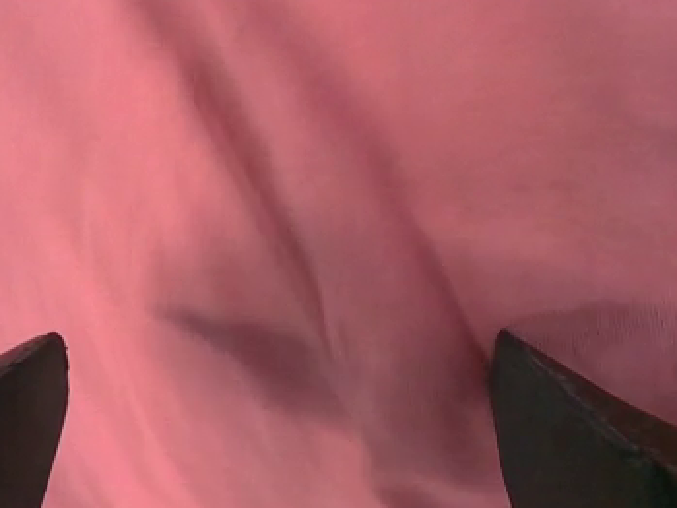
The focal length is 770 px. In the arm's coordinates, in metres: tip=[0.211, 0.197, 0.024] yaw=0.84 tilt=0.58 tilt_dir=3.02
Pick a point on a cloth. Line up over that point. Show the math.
Cloth: at (276, 99)
Going straight down, the gripper lands at: (305, 319)
Error right in the picture ≈ -0.007 m
Error up in the picture ≈ 0.046 m
Picture right, in the arm's axes = (cos(yaw), sin(yaw)) = (cos(0.84), sin(0.84)) = (0.667, 0.745)
Picture up, in the arm's axes = (-sin(yaw), cos(yaw)) = (-0.745, 0.667)
Move = error right × picture right + error up × picture up = -0.007 × (0.667, 0.745) + 0.046 × (-0.745, 0.667) = (-0.039, 0.025) m
Goal = tip + move = (0.211, 0.197) + (-0.039, 0.025) = (0.172, 0.222) m
Distance to move = √((-0.039)² + 0.025²) = 0.046 m
Lined up already (within 0.02 m)? 0.046 ≥ 0.02, so no
